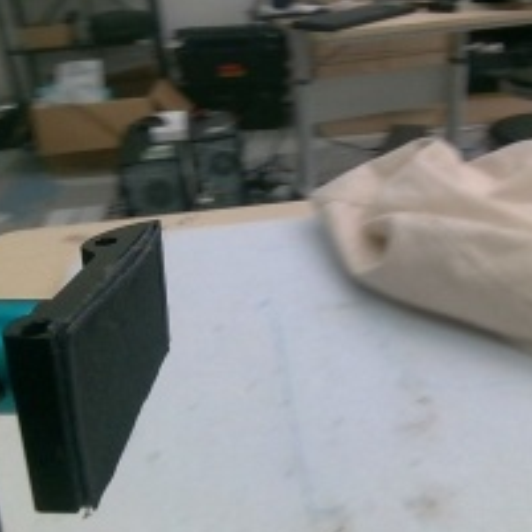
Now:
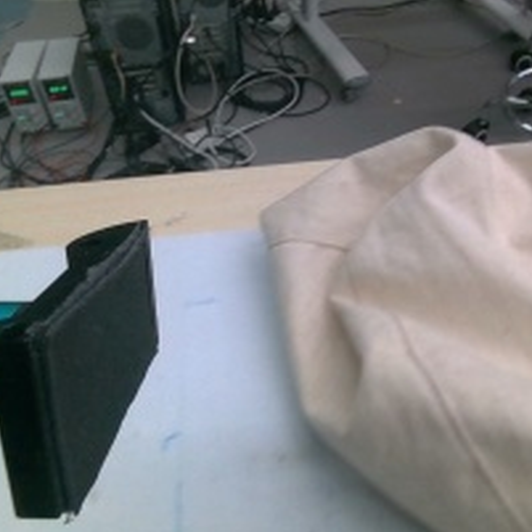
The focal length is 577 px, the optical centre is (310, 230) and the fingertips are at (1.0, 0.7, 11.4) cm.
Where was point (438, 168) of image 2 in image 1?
[426, 152]
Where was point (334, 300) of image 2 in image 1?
[366, 223]
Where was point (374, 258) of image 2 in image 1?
[390, 199]
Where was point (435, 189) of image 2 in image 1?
[425, 161]
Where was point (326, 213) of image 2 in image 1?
[355, 188]
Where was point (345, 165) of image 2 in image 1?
[364, 167]
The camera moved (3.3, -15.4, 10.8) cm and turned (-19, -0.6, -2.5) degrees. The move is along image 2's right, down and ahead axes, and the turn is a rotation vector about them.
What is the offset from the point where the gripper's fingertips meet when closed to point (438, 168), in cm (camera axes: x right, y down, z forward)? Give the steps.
In image 1: (426, 152)
Lens distortion: small
Corrected for the turn = (426, 152) rotated by (19, 0.6, 2.5) degrees = (453, -54)
Parallax in y = -54 - 168 = -222 px
Pixels from centre = -54 - 230 = -284 px
Depth = (focal length * move down - pixels from centre * move ahead) / parallax = (577 * (-15.4) - (-284) * 10.8) / (-222) = (-8885.8 - (-3067.2)) / (-222) = -5818.6 / (-222) = 26.2 cm
Right of the camera = (x - centre x) * depth / focal length = (438 - 310) * 26.2 / 577 = 5.8 cm
Down from the camera = (y - centre y) * depth / focal length = (168 - 230) * 26.2 / 577 = -2.8 cm
From the fingertips = (right, down, depth) - fingertips = (5.8, -2.8, 26.2) - (1.0, 0.7, 11.4) = (4.8, -3.5, 14.8) cm
If I closed now, would that point be between the fingertips? no
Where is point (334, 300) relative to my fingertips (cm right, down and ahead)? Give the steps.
In image 1: (366, 223)
Lens distortion: small
Corrected for the turn = (366, 223) rotated by (19, 0.6, 2.5) degrees = (380, 26)
Parallax in y = 26 - 300 = -274 px
Pixels from centre = 26 - 230 = -204 px
Depth = (focal length * move down - pixels from centre * move ahead) / parallax = (577 * (-15.4) - (-204) * 10.8) / (-274) = (-8885.8 - (-2203.2)) / (-274) = -6682.6 / (-274) = 24.4 cm
Right of the camera = (x - centre x) * depth / focal length = (334 - 310) * 24.4 / 577 = 1.0 cm
Down from the camera = (y - centre y) * depth / focal length = (300 - 230) * 24.4 / 577 = 3.0 cm
From the fingertips = (right, down, depth) - fingertips = (1.0, 3.0, 24.4) - (1.0, 0.7, 11.4) = (0.0, 2.3, 13.0) cm
If I closed now, would that point be between the fingertips? no
